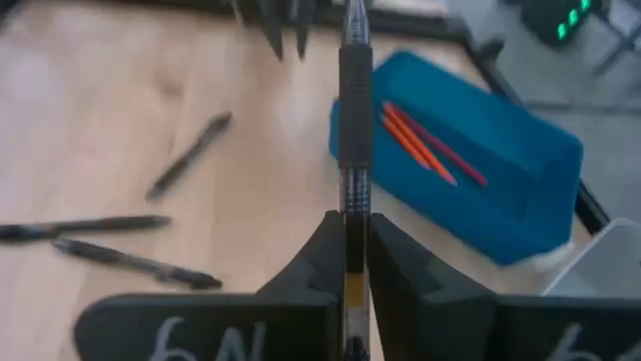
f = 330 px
What's farther from the viewpoint: the black rubber grip at pixel [355, 53] or the black pen at pixel [83, 250]? Answer: The black pen.
distance camera the blue bin at pixel [466, 118] Answer: ~0.442 metres.
How long is the black rubber grip at pixel [355, 53] from one end to the other? Answer: ~0.034 metres.
Please give distance of the blue bin at pixel [466, 118] from the black pen at pixel [83, 250]. Answer: ~0.455 metres.
